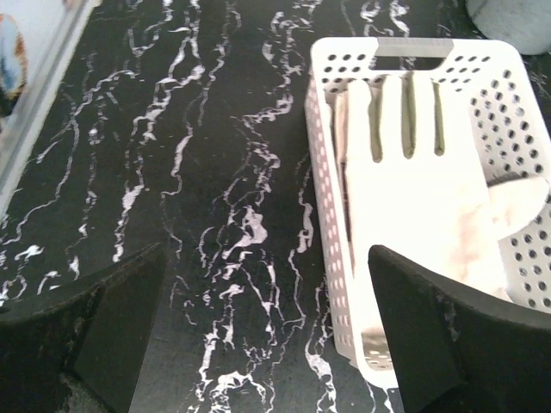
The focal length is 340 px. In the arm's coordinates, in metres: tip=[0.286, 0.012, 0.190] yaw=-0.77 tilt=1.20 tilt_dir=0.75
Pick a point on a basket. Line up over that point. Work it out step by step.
Basket: pixel (485, 70)
Spot straight below the gripper: (244, 290)
Gap right in the picture ≈ 0.244 m
Gap up in the picture ≈ 0.223 m
Picture right, in the arm's axes = (cos(yaw), sin(yaw)) = (cos(-0.77), sin(-0.77)) = (0.718, -0.696)
Picture up, in the arm's axes = (-sin(yaw), cos(yaw)) = (0.696, 0.718)
Move = gap right * picture right + gap up * picture up = 0.244 * (0.718, -0.696) + 0.223 * (0.696, 0.718) = (0.330, -0.010) m
Goal = tip + move = (0.286, 0.012) + (0.330, -0.010) = (0.616, 0.002) m
Distance to move = sqrt(0.330^2 + (-0.010)^2) = 0.330 m
Lined up before the move (within 0.02 m)? 0.330 >= 0.02, so no
